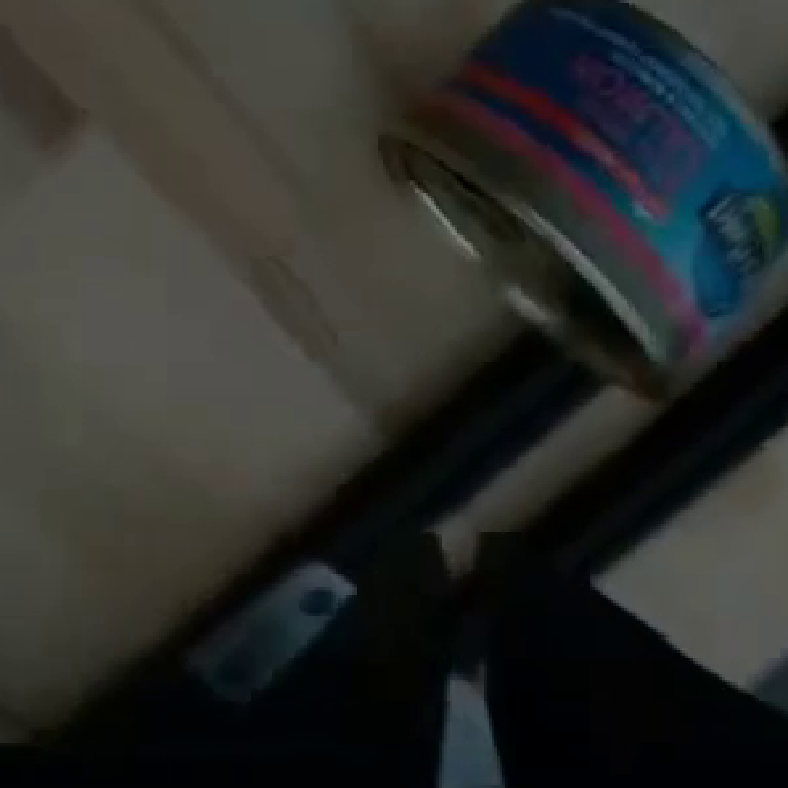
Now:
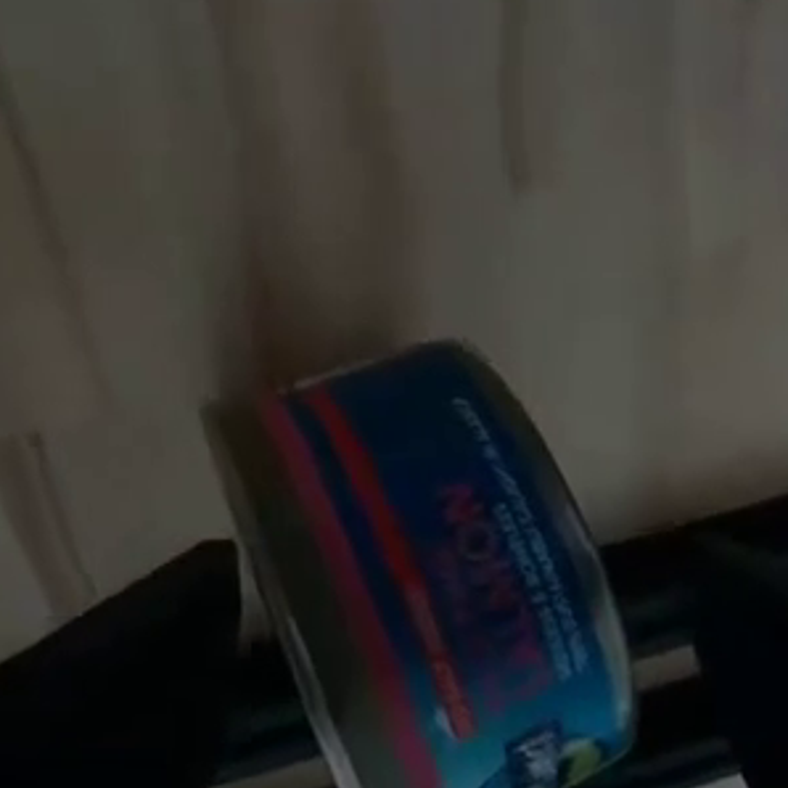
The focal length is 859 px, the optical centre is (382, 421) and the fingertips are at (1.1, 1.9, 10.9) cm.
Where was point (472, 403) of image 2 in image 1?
[564, 7]
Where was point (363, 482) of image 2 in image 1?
[513, 90]
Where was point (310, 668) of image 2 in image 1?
[545, 223]
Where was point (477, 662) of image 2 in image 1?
[647, 160]
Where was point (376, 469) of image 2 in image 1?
[518, 79]
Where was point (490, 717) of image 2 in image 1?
[674, 194]
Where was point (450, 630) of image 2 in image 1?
[620, 149]
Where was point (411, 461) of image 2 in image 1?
[539, 61]
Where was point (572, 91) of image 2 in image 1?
out of view
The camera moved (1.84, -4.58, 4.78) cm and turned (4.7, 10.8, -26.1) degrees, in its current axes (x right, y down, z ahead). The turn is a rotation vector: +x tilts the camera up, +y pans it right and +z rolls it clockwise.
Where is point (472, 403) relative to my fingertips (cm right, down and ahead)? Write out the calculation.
Match in image 1: (564, 7)
Lens distortion: small
Without the rotation = (564, 7) rotated by (-4.7, -10.8, 26.1) degrees = (538, 180)
Shift in y = 180 - 403 = -223 px
Pixels from centre = 180 - 421 = -241 px
Depth = (focal length * move down - pixels from centre * move ahead) / shift = (859 * (-4.58) - (-241) * 4.78) / (-223) = (-3934.22 - (-1151.98)) / (-223) = -2782.24 / (-223) = 12.5 cm
Right of the camera = (x - centre x) * depth / focal length = (472 - 382) * 12.5 / 859 = 1.3 cm
Down from the camera = (y - centre y) * depth / focal length = (403 - 421) * 12.5 / 859 = -0.3 cm
From the fingertips = (right, down, depth) - fingertips = (1.3, -0.3, 12.5) - (1.1, 1.9, 10.9) = (0.2, -2.2, 1.6) cm
Is that point where the fingertips would close? no
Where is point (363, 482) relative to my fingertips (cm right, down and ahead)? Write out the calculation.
Match in image 1: (513, 90)
Lens distortion: small
Without the rotation = (513, 90) rotated by (-4.7, -10.8, 26.1) degrees = (464, 224)
Shift in y = 224 - 482 = -258 px
Pixels from centre = 224 - 421 = -197 px
Depth = (focal length * move down - pixels from centre * move ahead) / shift = (859 * (-4.58) - (-197) * 4.78) / (-258) = (-3934.22 - (-941.66)) / (-258) = -2992.56 / (-258) = 11.6 cm
Right of the camera = (x - centre x) * depth / focal length = (363 - 382) * 11.6 / 859 = -0.3 cm
Down from the camera = (y - centre y) * depth / focal length = (482 - 421) * 11.6 / 859 = 0.8 cm
From the fingertips = (right, down, depth) - fingertips = (-0.3, 0.8, 11.6) - (1.1, 1.9, 10.9) = (-1.4, -1.1, 0.7) cm
Is that point where the fingertips would close? maybe
